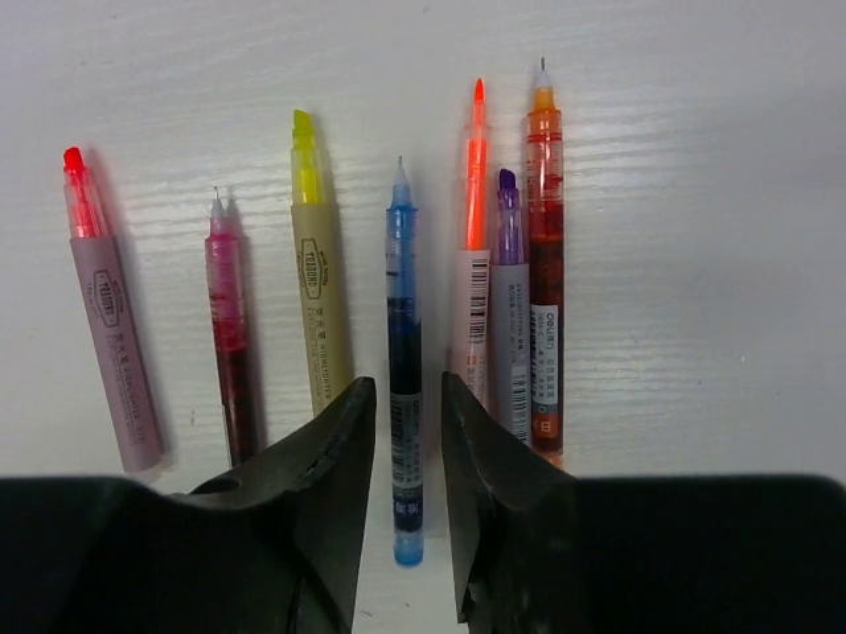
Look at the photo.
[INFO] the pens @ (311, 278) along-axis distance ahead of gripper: 25 millimetres
